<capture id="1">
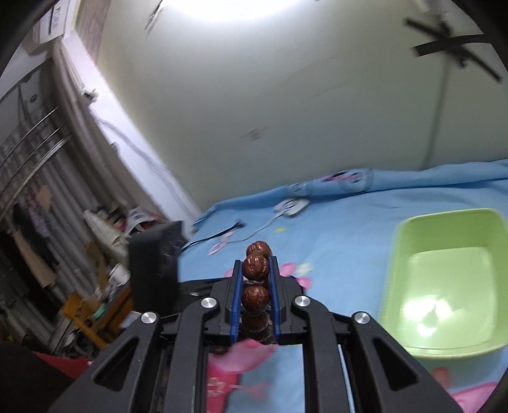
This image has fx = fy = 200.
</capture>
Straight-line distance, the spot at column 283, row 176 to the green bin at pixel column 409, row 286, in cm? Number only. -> 40.8
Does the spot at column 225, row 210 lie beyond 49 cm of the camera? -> yes
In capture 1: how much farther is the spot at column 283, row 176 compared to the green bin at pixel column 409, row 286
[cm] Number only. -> 33.9
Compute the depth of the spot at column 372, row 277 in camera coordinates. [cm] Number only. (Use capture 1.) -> 22.5
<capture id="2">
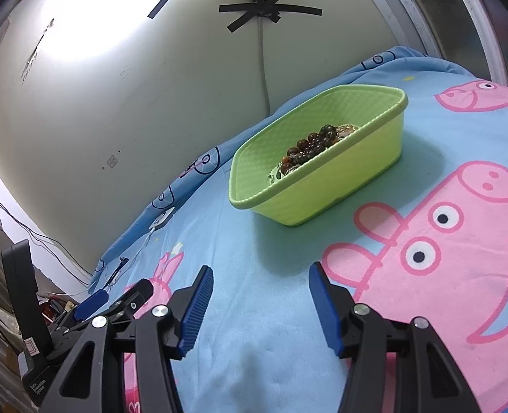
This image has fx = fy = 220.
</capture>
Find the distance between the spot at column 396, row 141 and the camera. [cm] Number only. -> 13.4
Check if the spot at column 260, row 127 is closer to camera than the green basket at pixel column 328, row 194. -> no
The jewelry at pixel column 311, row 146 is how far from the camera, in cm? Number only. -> 24.1
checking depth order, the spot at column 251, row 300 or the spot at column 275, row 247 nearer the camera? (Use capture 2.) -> spot at column 251, row 300
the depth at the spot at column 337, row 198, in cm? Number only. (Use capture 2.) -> 16.4
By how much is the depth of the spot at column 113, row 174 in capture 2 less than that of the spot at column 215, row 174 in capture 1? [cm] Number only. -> 19.9
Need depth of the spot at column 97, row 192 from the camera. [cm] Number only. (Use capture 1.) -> 158.5
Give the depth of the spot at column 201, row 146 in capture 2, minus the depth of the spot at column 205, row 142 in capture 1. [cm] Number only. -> -12.2
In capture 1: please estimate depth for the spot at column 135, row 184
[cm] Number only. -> 83.2
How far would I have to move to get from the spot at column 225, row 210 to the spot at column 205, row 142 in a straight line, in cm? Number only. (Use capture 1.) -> 28.0
